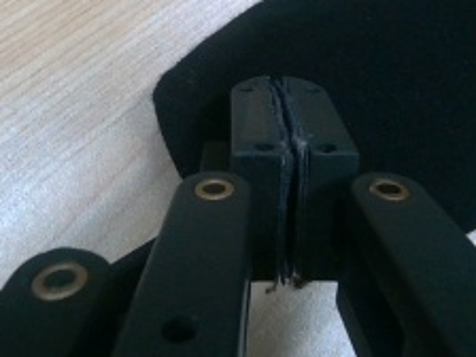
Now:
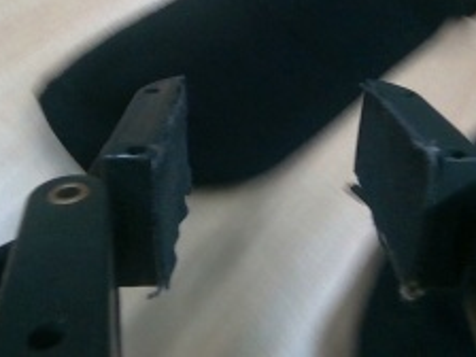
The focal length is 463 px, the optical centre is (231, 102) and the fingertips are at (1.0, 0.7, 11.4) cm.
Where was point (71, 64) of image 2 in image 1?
[187, 52]
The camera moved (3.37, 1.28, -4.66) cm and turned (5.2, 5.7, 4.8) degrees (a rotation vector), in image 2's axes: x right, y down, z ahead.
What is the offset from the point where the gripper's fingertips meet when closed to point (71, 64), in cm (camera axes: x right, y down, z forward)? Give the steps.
Same point in image 1: (187, 52)
Lens distortion: small
With the camera's turn undone = (187, 52) rotated by (-5.2, -5.7, -4.8) degrees = (138, 100)
Disparity in x = 138 - 71 = 67 px
Pixels from centre = 138 - 231 = -93 px
Depth = (focal length * move right - pixels from centre * move ahead) / disparity = (463 * 3.37 - (-93) * (-4.66)) / 67 = (1560.31 - 433.38) / 67 = 1126.93 / 67 = 16.8 cm
Right of the camera = (x - centre x) * depth / focal length = (71 - 231) * 16.8 / 463 = -5.8 cm
Down from the camera = (y - centre y) * depth / focal length = (64 - 102) * 16.8 / 463 = -1.4 cm
Offset = (right, down, depth) - fingertips = (-5.8, -1.4, 16.8) - (1.0, 0.7, 11.4) = (-6.8, -2.1, 5.4) cm
Between the fingers? no
